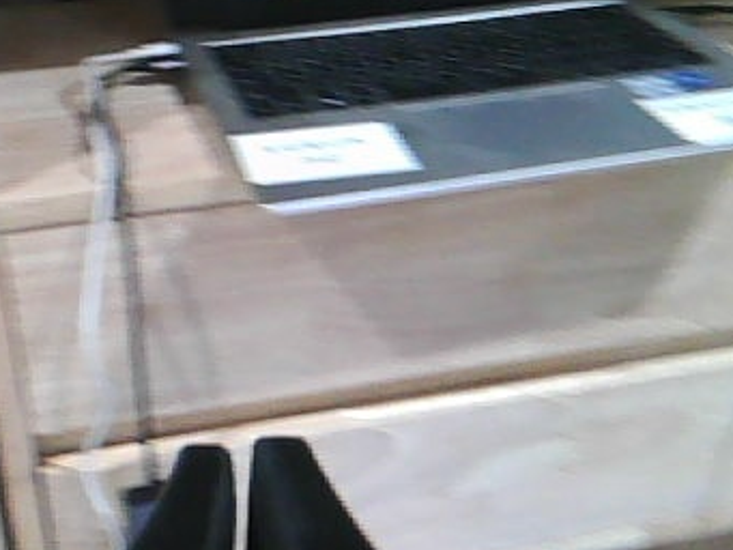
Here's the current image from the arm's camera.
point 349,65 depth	62 cm
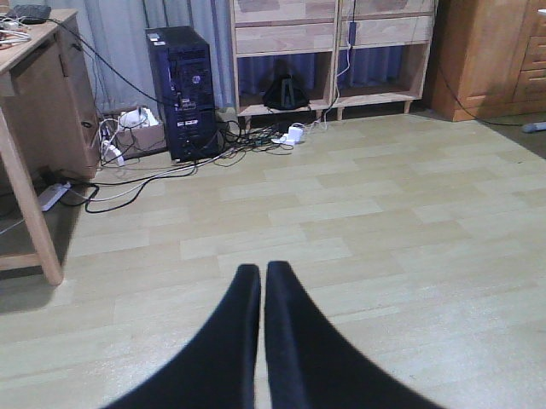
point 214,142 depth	220 cm
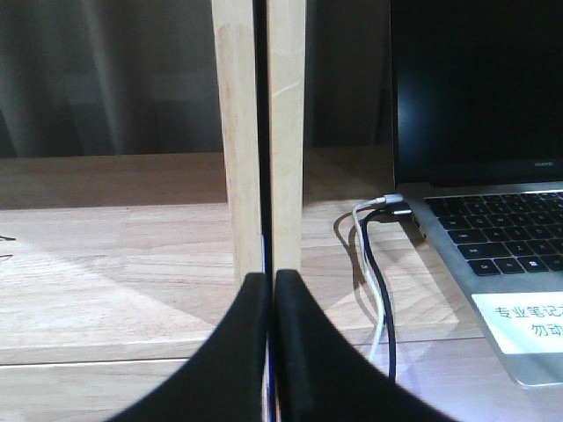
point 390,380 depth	7 cm
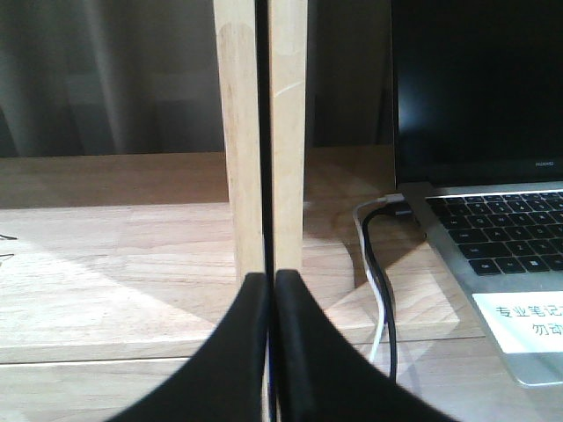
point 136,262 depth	37 cm
